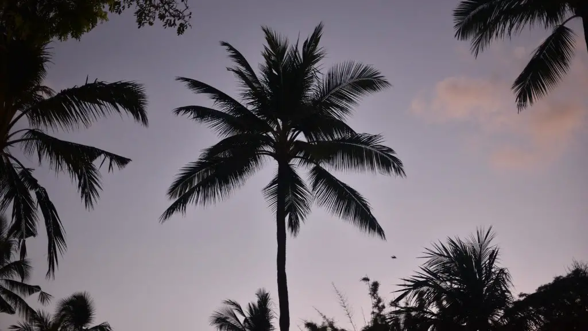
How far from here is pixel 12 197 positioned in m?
10.9

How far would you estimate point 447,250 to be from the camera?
1389 centimetres

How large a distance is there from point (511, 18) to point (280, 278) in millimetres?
9269

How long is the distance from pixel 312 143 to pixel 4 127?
31.1ft

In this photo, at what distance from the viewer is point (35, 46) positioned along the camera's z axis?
9.09 metres

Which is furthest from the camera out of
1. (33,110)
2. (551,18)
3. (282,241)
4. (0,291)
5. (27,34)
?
(0,291)

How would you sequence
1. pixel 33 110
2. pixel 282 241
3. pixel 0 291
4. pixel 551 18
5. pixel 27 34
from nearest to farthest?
1. pixel 27 34
2. pixel 33 110
3. pixel 551 18
4. pixel 282 241
5. pixel 0 291

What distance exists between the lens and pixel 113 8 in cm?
721

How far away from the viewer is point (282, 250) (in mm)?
16141

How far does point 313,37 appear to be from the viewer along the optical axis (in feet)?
58.2

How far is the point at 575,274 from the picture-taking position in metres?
13.7

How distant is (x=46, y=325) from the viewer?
11219mm

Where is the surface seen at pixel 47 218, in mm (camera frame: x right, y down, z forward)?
(-4882, 1043, 10742)

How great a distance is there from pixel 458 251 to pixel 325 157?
4.77 metres

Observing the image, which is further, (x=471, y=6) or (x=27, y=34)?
(x=471, y=6)

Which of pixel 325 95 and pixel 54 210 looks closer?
pixel 54 210

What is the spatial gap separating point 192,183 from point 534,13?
1071cm

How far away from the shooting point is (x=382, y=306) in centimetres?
2036

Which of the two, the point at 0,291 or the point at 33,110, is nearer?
the point at 33,110

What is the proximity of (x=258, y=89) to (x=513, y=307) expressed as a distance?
33.1 feet

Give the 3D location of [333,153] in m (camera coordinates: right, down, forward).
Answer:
(1.22, -0.38, 16.75)

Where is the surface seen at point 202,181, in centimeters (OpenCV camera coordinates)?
(-282, 50, 1664)

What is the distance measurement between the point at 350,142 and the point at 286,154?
2.03 m
